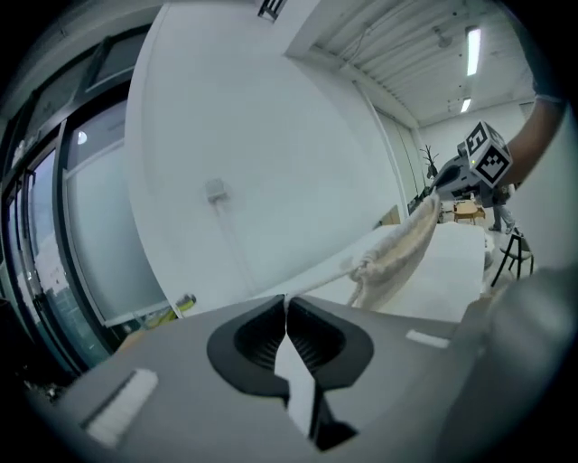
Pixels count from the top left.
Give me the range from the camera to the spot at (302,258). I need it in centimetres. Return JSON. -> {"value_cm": 71.3}
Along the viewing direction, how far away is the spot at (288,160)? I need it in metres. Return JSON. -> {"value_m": 0.697}
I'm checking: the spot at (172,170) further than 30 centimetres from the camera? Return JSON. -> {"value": true}
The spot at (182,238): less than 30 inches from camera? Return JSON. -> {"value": true}
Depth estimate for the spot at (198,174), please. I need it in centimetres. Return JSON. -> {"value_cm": 50.8}
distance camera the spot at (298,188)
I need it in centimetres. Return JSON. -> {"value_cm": 71.7}
